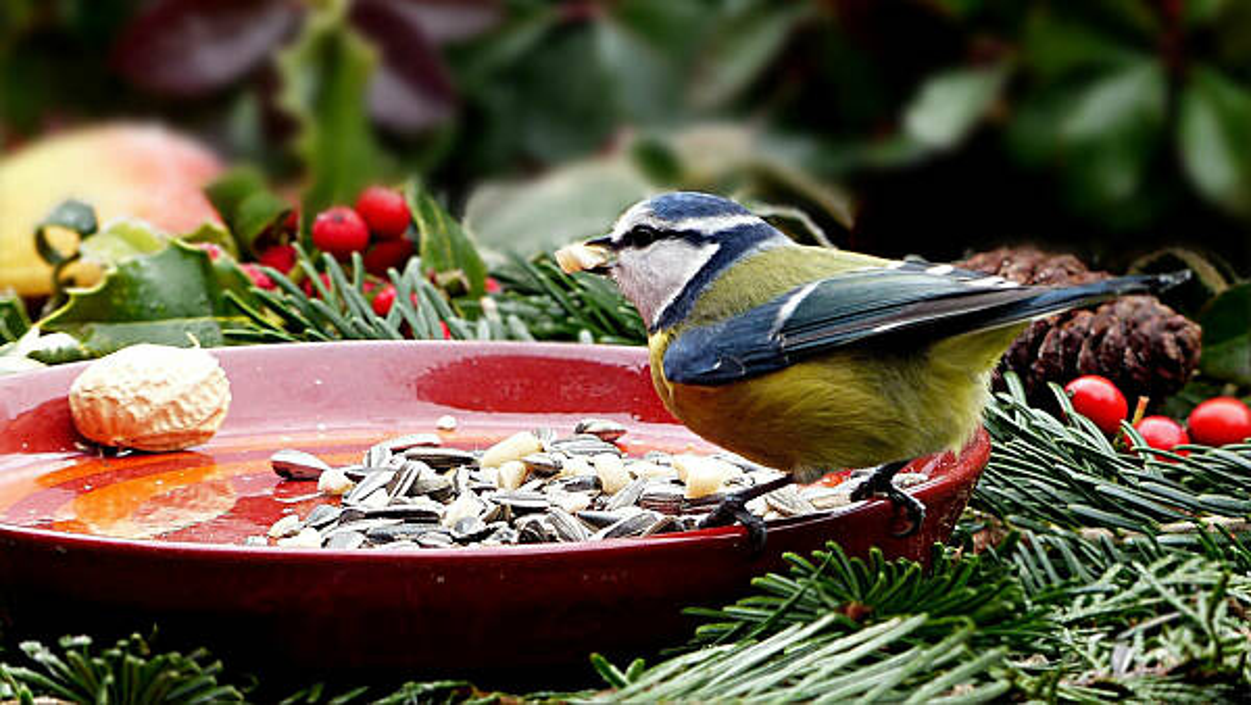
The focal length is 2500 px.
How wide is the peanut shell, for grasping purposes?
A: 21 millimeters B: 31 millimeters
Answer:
A
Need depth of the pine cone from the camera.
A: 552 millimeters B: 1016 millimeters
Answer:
A
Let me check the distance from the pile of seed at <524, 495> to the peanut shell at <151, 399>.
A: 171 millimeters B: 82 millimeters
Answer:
B
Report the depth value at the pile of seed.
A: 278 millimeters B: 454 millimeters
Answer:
B
